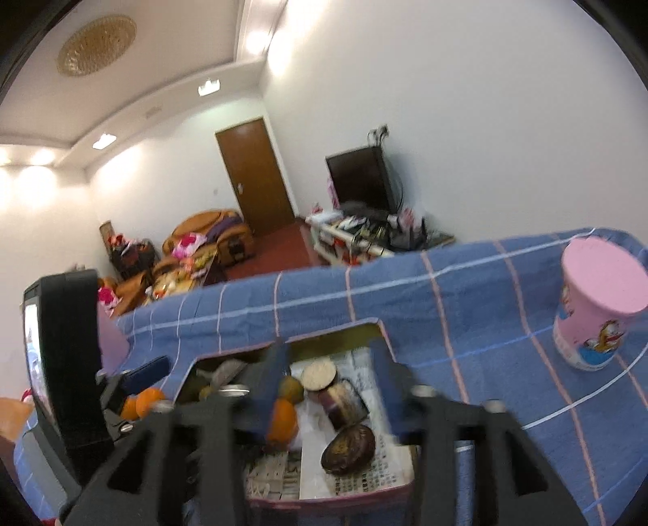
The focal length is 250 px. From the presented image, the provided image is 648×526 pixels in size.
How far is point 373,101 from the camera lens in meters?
1.290

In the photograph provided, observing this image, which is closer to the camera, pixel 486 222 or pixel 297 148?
pixel 486 222

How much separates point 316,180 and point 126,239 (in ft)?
11.467

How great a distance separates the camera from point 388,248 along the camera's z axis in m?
1.260

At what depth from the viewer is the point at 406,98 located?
3.413ft

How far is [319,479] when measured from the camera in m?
0.136

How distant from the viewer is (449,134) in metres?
0.927

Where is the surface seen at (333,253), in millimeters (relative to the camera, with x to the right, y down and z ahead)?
(60, -222, 2205)

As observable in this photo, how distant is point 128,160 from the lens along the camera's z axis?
9.661 feet

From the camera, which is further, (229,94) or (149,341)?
(229,94)

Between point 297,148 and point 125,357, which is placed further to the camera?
point 297,148

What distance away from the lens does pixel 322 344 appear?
23.2cm

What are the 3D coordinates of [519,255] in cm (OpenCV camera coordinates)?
(20.9, -2.5, 21.1)

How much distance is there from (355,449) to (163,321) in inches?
14.67

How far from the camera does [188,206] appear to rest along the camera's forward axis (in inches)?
143.99

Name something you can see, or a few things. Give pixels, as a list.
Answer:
- pink cartoon-printed cup [595,300]
- orange [148,401]

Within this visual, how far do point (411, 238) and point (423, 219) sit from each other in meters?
0.137

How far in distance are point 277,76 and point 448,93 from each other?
2770 millimetres
